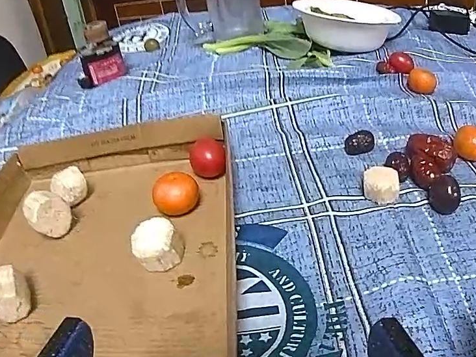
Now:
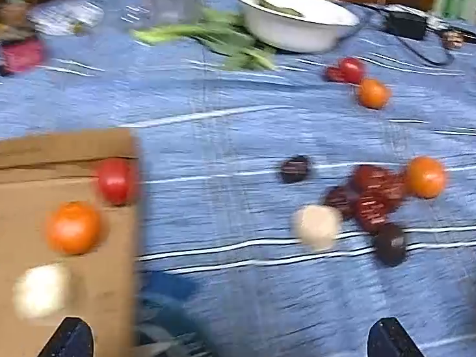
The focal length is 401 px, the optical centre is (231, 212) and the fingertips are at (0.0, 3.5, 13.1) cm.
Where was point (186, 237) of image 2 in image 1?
[271, 198]
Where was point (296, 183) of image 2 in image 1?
[362, 154]
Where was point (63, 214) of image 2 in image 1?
[165, 181]
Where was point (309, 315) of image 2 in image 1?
[378, 251]
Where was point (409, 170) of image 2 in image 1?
[457, 136]
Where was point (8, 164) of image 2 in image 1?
[106, 152]
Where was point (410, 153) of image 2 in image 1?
[458, 125]
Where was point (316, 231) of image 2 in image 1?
[380, 188]
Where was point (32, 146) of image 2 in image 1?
[128, 135]
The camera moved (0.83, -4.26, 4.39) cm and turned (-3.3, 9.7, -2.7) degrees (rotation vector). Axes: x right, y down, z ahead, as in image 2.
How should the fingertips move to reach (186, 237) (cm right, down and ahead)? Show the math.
Same point in image 1: (271, 198)
Lens distortion: small
With the camera's turn undone = (271, 198) rotated by (3.3, -9.7, 2.7) degrees = (204, 175)
Disparity in y = 175 − 237 = -62 px
Pixels from centre = 175 − 212 = -37 px
Depth = (focal length × move down − pixels from centre × move ahead) / disparity = (401 × (-4.26) − (-37) × 4.39) / (-62) = (-1708.26 − (-162.43)) / (-62) = -1545.83 / (-62) = 24.9 cm
Right of the camera = (x − centre x) × depth / focal length = (186 − 231) × 24.9 / 401 = -2.8 cm
Down from the camera = (y − centre y) × depth / focal length = (237 − 212) × 24.9 / 401 = 1.6 cm
From the fingertips = (right, down, depth) − fingertips = (-2.8, 1.6, 24.9) − (0.0, 3.5, 13.1) = (-2.8, -1.9, 11.8) cm
If I closed now, would that point be between the fingertips? no
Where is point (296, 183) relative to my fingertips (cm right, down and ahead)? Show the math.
Same point in image 1: (362, 154)
Lens distortion: small
With the camera's turn undone = (362, 154) rotated by (3.3, -9.7, 2.7) degrees = (294, 137)
Disparity in y = 137 − 183 = -46 px
Pixels from centre = 137 − 212 = -75 px
Depth = (focal length × move down − pixels from centre × move ahead) / disparity = (401 × (-4.26) − (-75) × 4.39) / (-46) = (-1708.26 − (-329.25)) / (-46) = -1379.01 / (-46) = 30.0 cm
Right of the camera = (x − centre x) × depth / focal length = (296 − 231) × 30.0 / 401 = 4.9 cm
Down from the camera = (y − centre y) × depth / focal length = (183 − 212) × 30.0 / 401 = -2.2 cm
From the fingertips = (right, down, depth) − fingertips = (4.9, -2.2, 30.0) − (0.0, 3.5, 13.1) = (4.9, -5.7, 16.9) cm
If I closed now, would that point be between the fingertips? no
